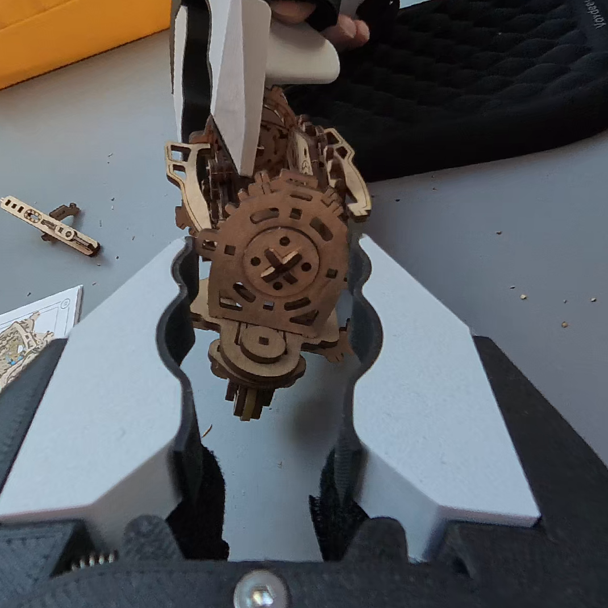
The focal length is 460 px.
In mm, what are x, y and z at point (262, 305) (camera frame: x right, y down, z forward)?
(-14, 0, 148)

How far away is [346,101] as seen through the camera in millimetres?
239

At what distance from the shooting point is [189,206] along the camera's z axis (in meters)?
0.160

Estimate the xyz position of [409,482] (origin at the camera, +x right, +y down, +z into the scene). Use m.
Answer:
(0.015, 0.025, 0.068)

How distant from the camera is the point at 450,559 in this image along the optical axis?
0.064 metres

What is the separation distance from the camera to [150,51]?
1.280 ft

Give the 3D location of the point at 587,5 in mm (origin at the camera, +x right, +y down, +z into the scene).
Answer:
(134, -144, 221)

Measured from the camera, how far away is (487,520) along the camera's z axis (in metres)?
0.065

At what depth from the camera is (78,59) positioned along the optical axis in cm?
42.5

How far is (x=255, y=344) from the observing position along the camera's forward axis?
0.480 feet

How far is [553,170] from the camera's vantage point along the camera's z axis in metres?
0.201

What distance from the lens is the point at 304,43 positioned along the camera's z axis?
189mm

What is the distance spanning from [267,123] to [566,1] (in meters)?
0.169
